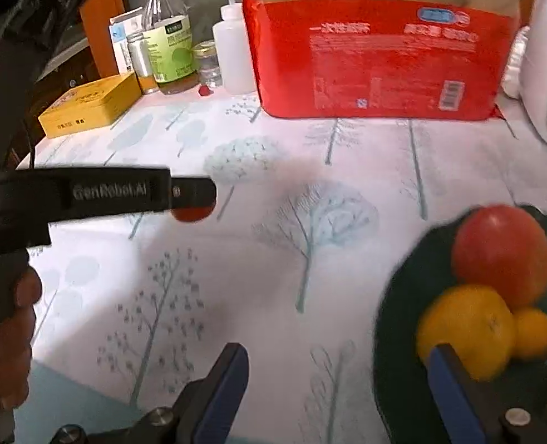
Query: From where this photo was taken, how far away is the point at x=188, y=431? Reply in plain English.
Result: The point at x=188, y=431 is at a depth of 7.2 cm.
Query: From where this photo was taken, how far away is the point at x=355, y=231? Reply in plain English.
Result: The point at x=355, y=231 is at a depth of 25.5 cm.
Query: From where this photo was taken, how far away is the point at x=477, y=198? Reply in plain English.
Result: The point at x=477, y=198 is at a depth of 26.0 cm.
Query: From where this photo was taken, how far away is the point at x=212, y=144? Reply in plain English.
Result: The point at x=212, y=144 is at a depth of 37.4 cm.
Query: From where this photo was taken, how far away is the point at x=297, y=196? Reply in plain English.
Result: The point at x=297, y=196 is at a depth of 29.2 cm.
